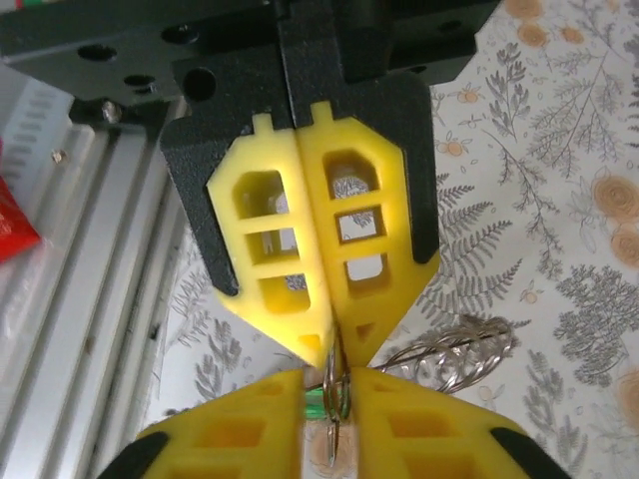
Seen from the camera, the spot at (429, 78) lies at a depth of 4.6 inches.
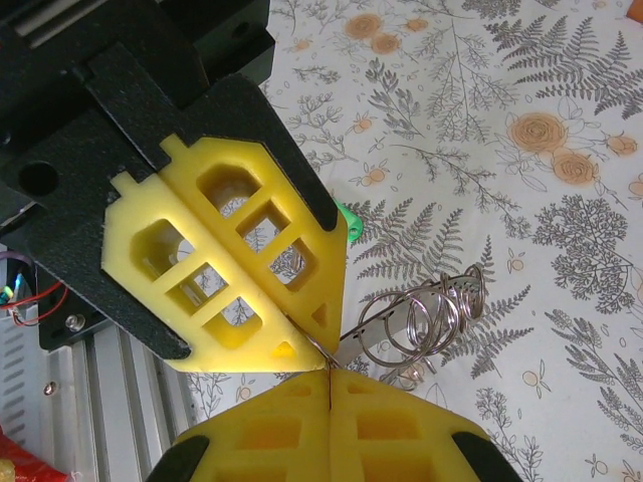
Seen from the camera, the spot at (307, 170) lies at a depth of 3.4 inches.
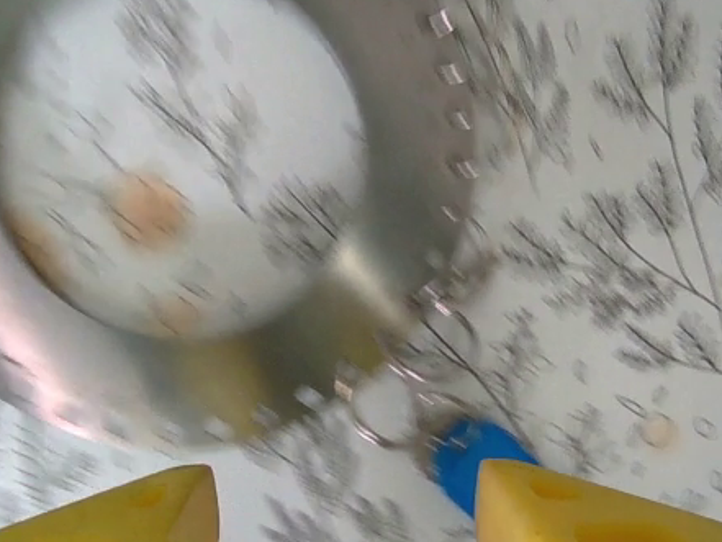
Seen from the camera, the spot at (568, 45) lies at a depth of 6.4 inches.
